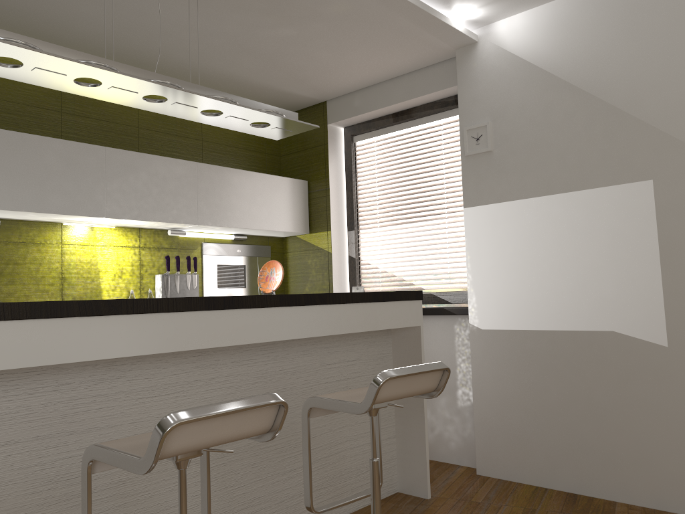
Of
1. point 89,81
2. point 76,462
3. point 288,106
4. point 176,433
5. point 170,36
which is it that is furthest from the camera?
point 288,106

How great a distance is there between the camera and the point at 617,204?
312 cm

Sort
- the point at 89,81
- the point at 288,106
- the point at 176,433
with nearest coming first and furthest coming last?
the point at 176,433 < the point at 89,81 < the point at 288,106

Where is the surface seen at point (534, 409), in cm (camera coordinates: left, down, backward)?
(-110, 87, -339)

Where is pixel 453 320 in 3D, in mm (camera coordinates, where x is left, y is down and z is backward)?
(-727, 415, -3897)

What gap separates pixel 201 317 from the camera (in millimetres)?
2229

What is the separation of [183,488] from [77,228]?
2.55 m

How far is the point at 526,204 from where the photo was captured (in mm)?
3460

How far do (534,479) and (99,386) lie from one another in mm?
2467

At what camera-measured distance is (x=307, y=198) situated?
4.80 m

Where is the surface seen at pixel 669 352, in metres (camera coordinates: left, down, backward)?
(-1.62, 0.47, -2.94)

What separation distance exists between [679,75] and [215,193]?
2.85 m

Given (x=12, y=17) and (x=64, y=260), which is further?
(x=64, y=260)

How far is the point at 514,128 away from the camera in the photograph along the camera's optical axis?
11.5ft

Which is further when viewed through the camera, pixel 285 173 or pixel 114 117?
pixel 285 173

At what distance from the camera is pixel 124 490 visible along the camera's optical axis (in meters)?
2.17

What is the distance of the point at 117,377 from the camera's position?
2183 mm

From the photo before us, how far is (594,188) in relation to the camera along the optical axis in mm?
3202

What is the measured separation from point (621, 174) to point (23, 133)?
3203 mm

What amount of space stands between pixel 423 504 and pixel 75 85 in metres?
2.61

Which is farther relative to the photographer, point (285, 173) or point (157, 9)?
point (285, 173)

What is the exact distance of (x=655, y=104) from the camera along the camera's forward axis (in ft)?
9.87

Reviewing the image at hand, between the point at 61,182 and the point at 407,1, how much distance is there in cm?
215
